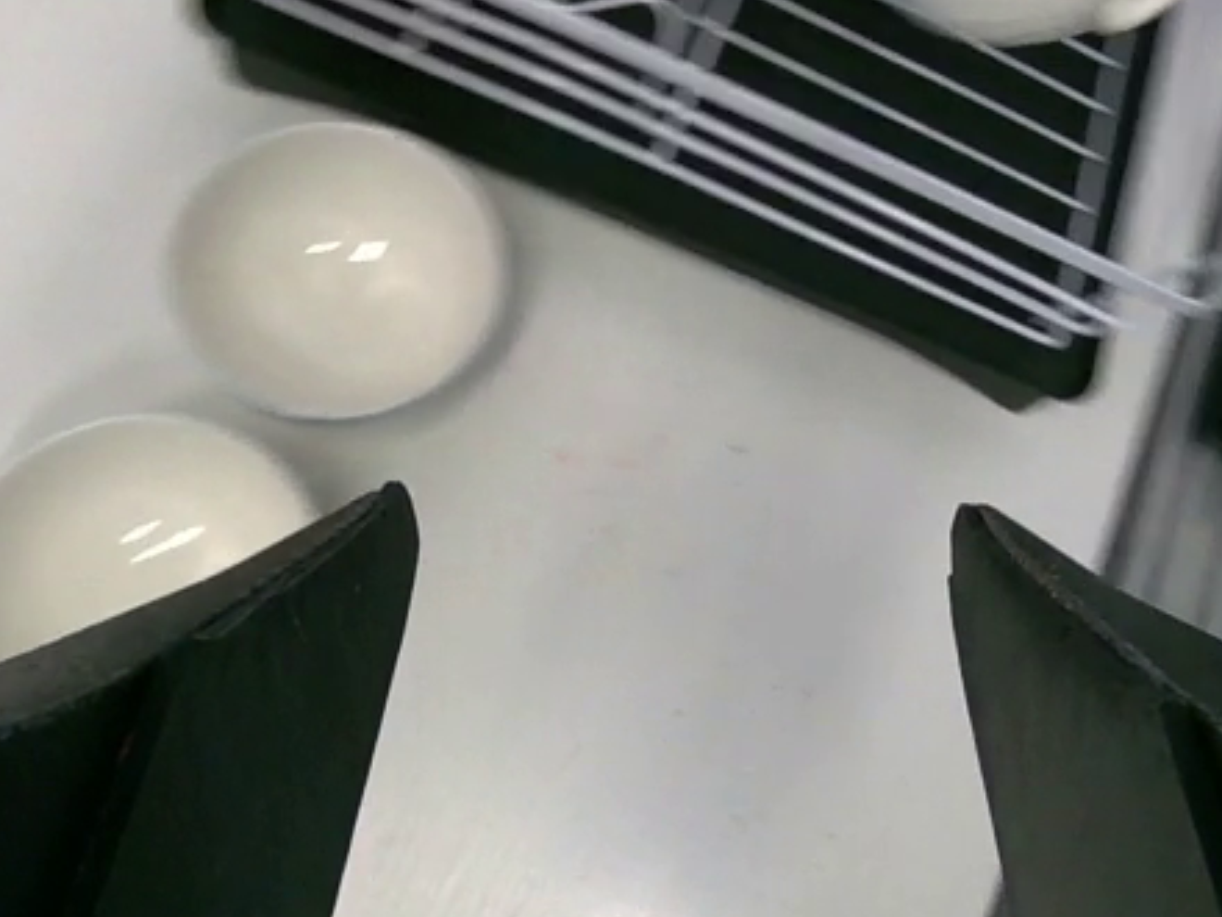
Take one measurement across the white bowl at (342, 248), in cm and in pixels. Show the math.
Physical size ≈ 11.8 cm
Edge pixels: (170, 270), (506, 270)
Apparent size = 506 - 170 = 336 px
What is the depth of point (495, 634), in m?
0.44
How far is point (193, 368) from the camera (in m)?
0.43
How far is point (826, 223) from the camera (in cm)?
46.7
